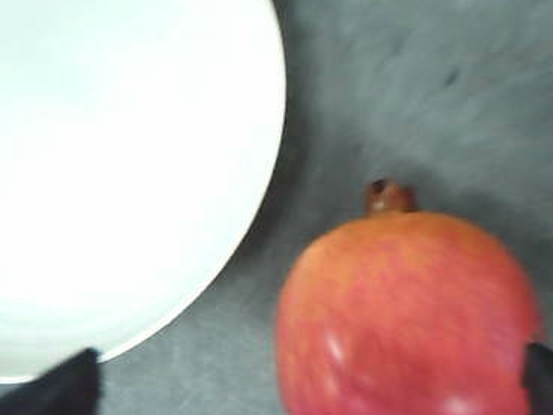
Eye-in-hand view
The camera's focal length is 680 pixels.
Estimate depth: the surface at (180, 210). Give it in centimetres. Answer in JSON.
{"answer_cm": 25.8}
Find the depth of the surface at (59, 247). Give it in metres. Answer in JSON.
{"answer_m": 0.269}
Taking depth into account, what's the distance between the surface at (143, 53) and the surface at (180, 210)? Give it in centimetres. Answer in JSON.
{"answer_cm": 7.0}
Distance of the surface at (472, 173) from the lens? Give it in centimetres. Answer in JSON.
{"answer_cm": 24.1}
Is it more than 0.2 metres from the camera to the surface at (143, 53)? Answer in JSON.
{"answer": true}
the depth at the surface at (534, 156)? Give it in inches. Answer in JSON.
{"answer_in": 9.3}
